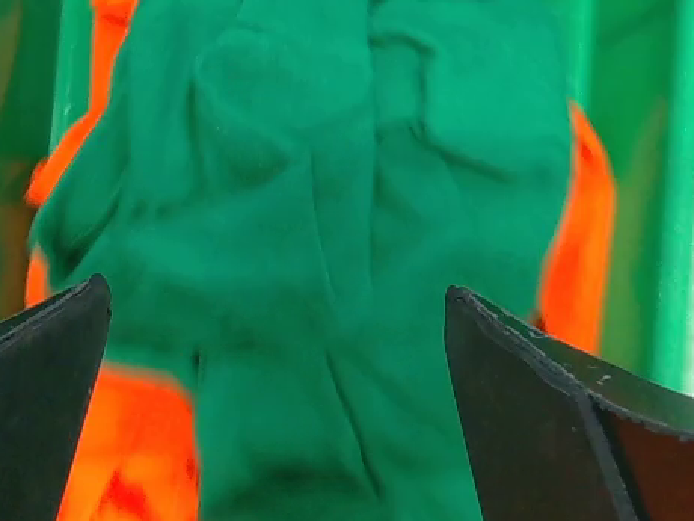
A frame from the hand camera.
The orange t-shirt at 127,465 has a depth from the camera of 20.3 centimeters.
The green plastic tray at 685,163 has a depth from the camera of 18.9 centimeters.
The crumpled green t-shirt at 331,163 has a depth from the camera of 18.9 centimeters.
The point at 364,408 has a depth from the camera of 20.3 centimeters.
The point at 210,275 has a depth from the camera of 18.1 centimeters.
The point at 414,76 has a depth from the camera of 19.9 centimeters.
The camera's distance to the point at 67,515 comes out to 19.9 centimeters.
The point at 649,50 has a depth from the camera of 20.1 centimeters.
